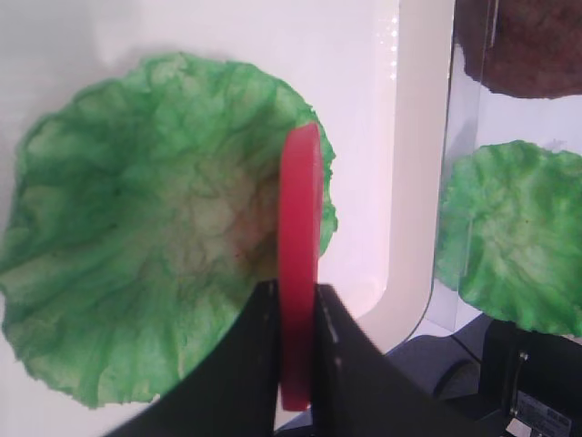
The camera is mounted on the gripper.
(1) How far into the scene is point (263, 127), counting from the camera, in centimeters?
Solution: 15.5
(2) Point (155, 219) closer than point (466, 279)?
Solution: Yes
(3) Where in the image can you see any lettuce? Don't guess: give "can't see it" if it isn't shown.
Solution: (137, 236)
